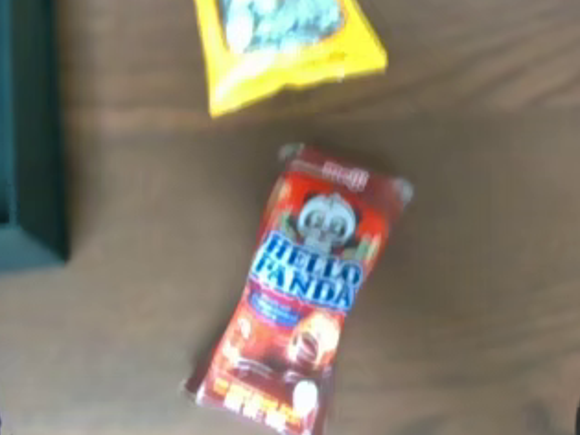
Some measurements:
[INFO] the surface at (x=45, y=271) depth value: 0.338 m
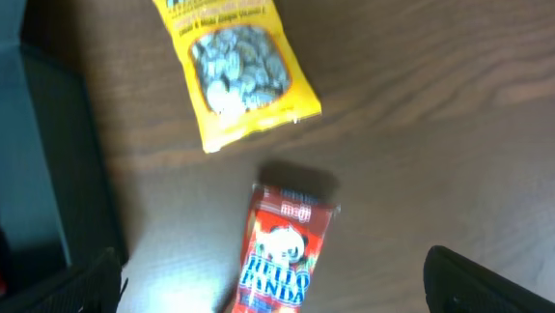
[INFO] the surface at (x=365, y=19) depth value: 0.306 m
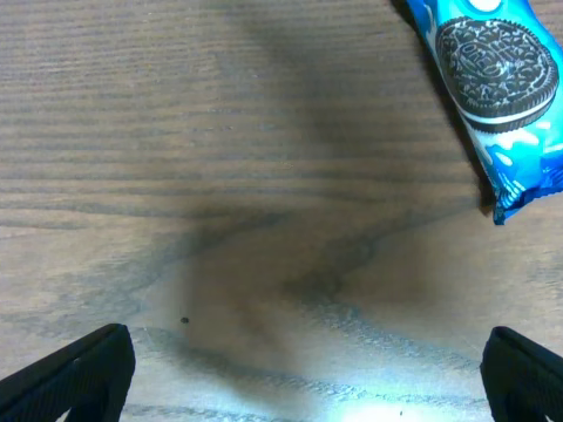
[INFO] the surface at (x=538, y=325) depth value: 0.148 m
